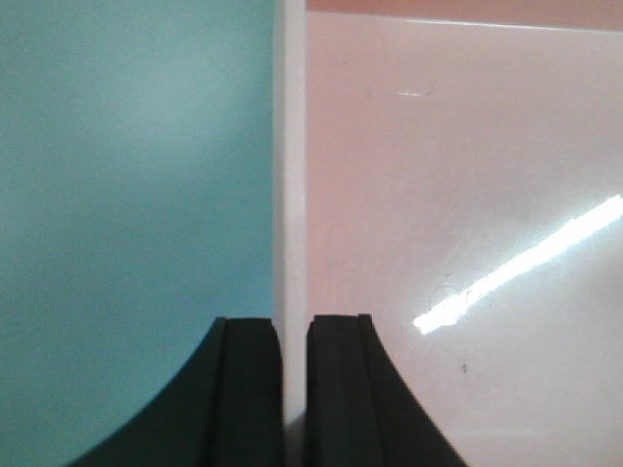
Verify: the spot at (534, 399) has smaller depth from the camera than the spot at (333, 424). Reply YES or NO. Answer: NO
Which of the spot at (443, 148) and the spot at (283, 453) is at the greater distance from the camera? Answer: Ranking the spot at (443, 148) and the spot at (283, 453) by depth, the farther comes out as the spot at (443, 148).
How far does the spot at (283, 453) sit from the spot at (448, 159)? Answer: The Euclidean distance from the spot at (448, 159) to the spot at (283, 453) measures 155 mm.
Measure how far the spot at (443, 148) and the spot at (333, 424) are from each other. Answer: The vector from the spot at (443, 148) to the spot at (333, 424) has a length of 151 mm.
